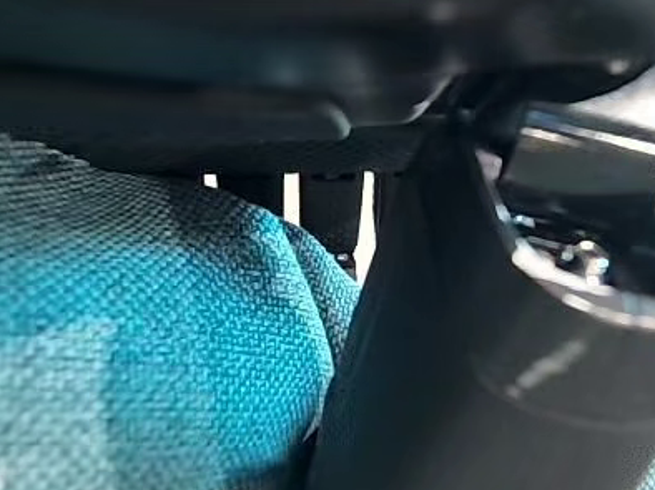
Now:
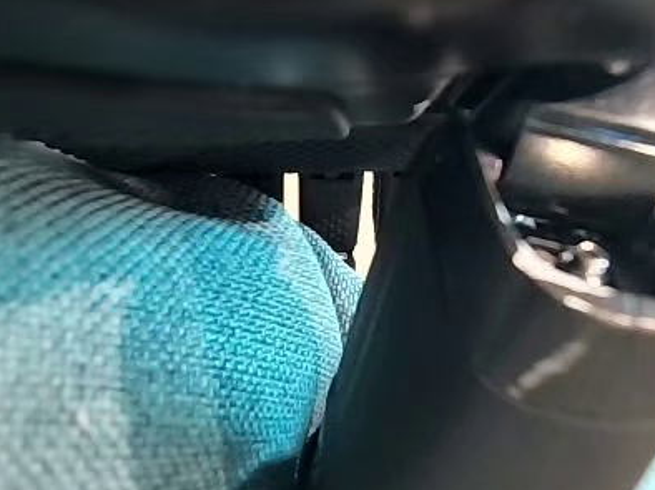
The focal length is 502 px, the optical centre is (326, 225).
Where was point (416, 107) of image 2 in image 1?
on the gripper
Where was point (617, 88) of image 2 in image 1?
on the gripper
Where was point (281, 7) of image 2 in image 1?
on the gripper
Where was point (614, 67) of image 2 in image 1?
on the gripper
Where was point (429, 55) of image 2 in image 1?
on the gripper
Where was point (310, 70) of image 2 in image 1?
on the gripper
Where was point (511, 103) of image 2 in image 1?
on the gripper
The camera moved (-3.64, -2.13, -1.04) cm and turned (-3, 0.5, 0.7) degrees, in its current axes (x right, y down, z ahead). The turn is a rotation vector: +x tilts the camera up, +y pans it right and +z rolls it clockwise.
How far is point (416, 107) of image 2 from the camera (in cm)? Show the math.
Match in image 1: it moves with the camera, so can't triangulate
Depth by eye ≈ 6.8 cm
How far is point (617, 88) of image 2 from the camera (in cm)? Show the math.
Match in image 1: it moves with the camera, so can't triangulate
Depth by eye ≈ 6.4 cm
